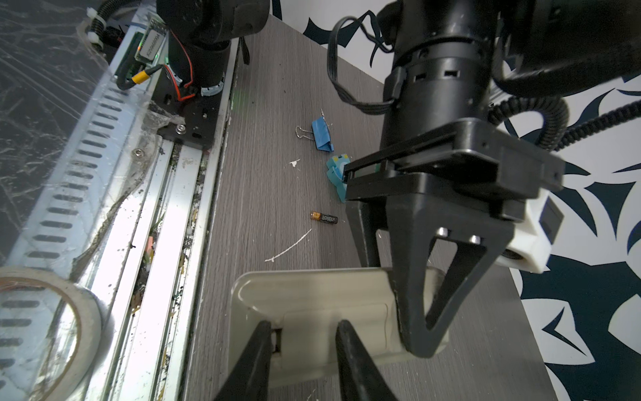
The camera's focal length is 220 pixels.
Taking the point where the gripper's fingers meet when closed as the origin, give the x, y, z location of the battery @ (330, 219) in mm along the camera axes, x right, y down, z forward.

(36, -28, 230)

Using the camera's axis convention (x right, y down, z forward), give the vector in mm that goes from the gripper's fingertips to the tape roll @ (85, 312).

(-150, 20, 59)

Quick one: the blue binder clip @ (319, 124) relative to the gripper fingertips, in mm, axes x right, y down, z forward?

(23, -174, 284)

